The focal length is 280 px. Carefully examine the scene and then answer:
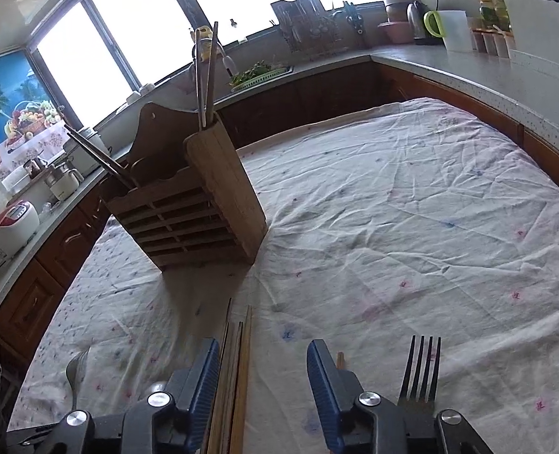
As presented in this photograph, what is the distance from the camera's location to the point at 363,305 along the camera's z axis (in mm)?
198

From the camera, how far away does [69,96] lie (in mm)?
1737

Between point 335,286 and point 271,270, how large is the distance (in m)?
0.07

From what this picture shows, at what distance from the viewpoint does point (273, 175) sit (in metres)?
0.42

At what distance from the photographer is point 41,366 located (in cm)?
27.9

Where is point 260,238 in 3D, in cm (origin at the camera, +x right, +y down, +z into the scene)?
(-2.0, 1.3, 30.5)

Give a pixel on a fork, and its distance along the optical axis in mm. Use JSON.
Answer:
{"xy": [417, 400], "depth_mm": 127}

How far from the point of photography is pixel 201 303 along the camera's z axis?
263mm

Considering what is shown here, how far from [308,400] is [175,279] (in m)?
0.22

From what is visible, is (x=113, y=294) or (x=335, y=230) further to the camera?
(x=113, y=294)

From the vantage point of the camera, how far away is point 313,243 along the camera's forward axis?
0.898ft

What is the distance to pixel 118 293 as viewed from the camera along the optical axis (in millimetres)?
338

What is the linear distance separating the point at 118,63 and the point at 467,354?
2405mm

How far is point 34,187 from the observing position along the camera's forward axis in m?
1.29

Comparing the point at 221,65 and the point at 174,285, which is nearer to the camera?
the point at 174,285

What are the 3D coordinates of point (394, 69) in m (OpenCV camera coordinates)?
(0.387, -0.542, 0.796)

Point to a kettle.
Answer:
(417, 21)

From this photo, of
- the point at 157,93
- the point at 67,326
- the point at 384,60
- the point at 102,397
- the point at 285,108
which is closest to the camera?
the point at 102,397

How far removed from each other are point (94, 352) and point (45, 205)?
61.79 inches

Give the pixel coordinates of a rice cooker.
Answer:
[13, 228]
